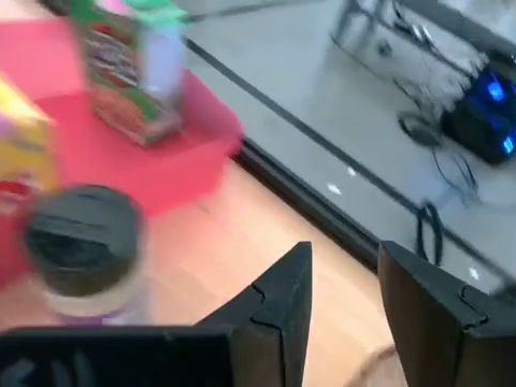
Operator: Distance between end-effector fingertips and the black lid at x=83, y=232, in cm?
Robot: about 10.6cm
